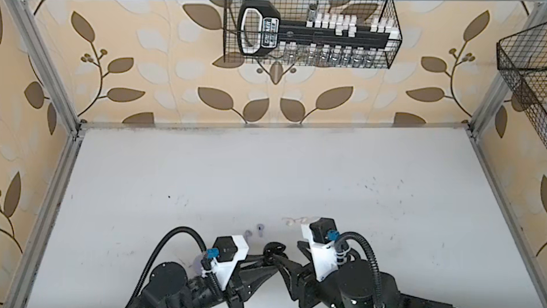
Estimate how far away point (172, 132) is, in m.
1.22
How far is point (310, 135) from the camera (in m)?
1.22
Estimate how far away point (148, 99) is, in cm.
119.0
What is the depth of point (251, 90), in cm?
116.3
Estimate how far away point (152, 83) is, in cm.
114.7
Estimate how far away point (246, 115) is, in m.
1.24
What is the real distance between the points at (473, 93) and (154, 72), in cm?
87.4
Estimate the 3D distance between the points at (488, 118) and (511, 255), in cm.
41.6
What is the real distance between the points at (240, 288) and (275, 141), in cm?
63.0
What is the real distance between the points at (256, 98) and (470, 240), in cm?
64.5
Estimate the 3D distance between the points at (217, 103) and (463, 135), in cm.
70.7
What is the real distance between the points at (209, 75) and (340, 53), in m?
0.38
